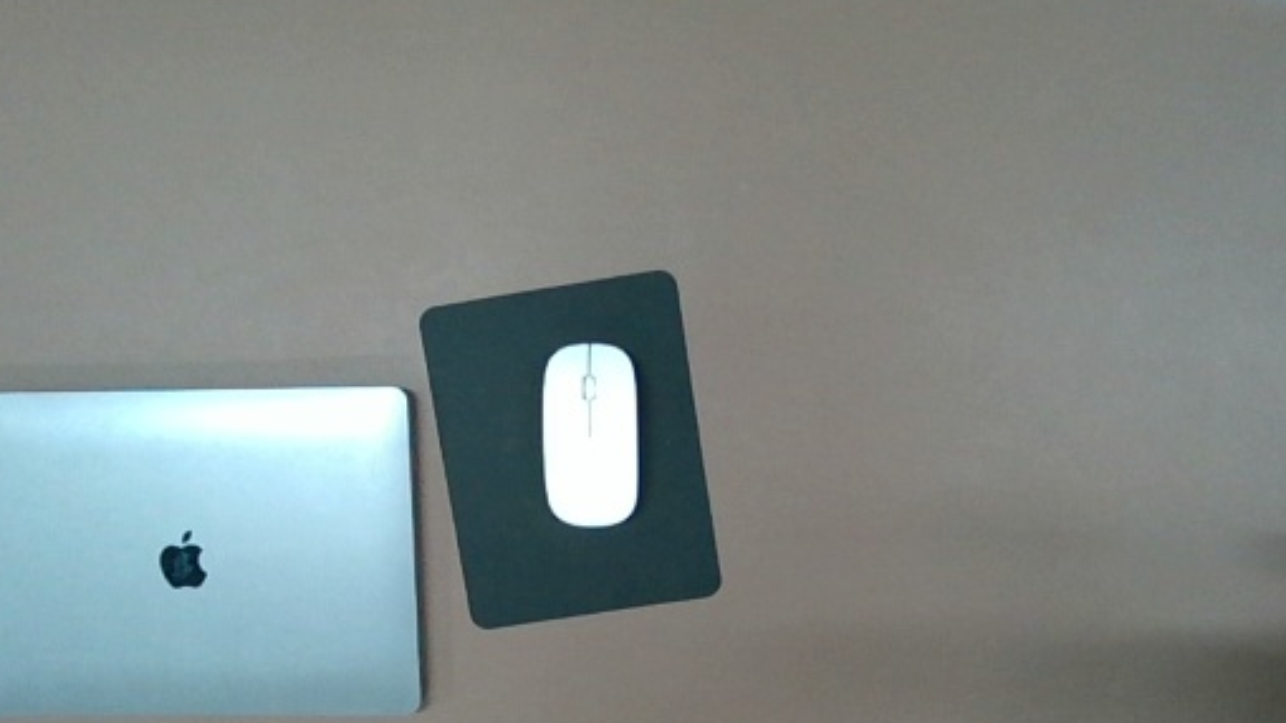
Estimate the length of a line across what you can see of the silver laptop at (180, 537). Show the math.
Actual size ≈ 21.0 cm
Edge pixels: (178, 392), (183, 713)
Apparent size = √((183 - 178)² + (713 - 392)²) = 321 px
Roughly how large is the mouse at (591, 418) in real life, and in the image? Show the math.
Actual size ≈ 11.4 cm
Edge pixels: (591, 342), (591, 527)
Apparent size = 527 - 342 = 185 px
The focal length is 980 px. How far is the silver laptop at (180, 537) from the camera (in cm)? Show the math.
Depth = focal length · actual size / apparent size = 980 · 21.0 / 321 = 64.1 cm
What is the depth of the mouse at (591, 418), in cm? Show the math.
Depth = focal length · actual size / apparent size = 980 · 11.4 / 185 = 60.4 cm
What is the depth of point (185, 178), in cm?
61.0
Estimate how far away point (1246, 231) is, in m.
0.603
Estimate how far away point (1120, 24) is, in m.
0.591
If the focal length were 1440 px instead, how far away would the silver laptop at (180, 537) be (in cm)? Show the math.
Depth = focal length · actual size / apparent size = 1440 · 21.0 / 321 = 94.2 cm
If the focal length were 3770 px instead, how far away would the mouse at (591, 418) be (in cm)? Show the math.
Depth = focal length · actual size / apparent size = 3770 · 11.4 / 185 = 232.3 cm
